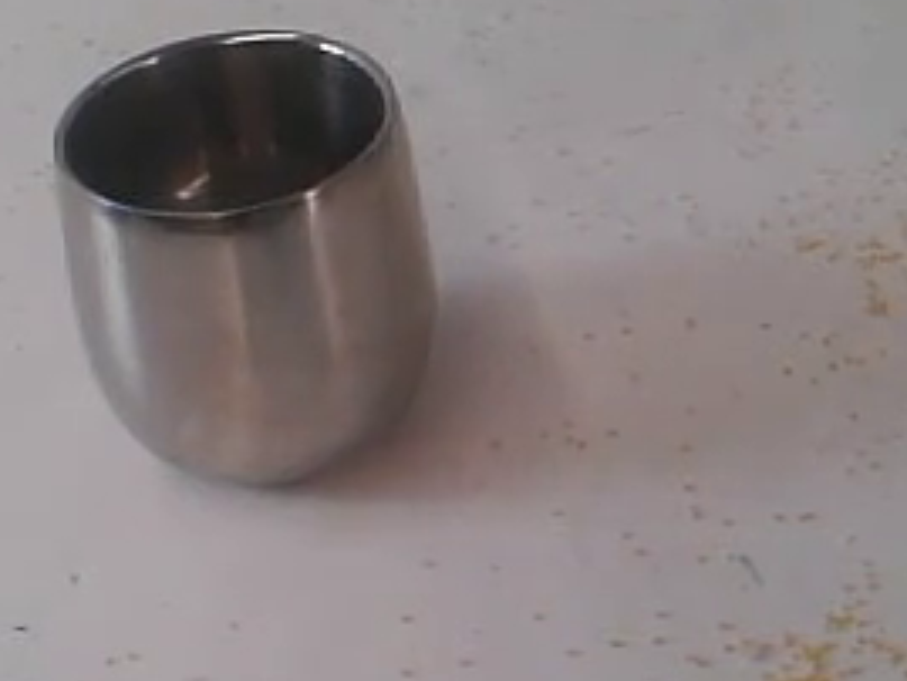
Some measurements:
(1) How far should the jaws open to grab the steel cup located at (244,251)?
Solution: Approximately 7.2 cm.
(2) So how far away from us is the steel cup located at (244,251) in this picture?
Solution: I'd say 30.4 cm.
